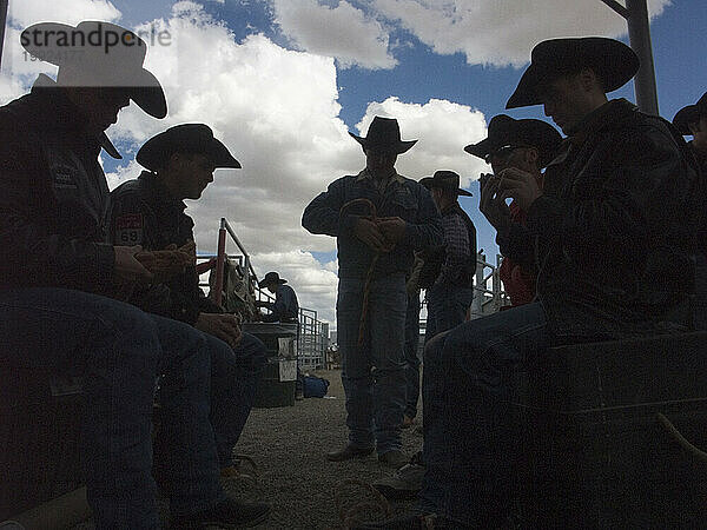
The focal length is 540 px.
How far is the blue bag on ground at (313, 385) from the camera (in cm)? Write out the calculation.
Endpoints: (301, 386), (329, 386)
Real span ≈ 37.3 cm
Span in pixels = 329 - 301 = 28 px
Distance = focal length × real span / span in pixels = 540 × 37.3 / 28 = 719.4 cm
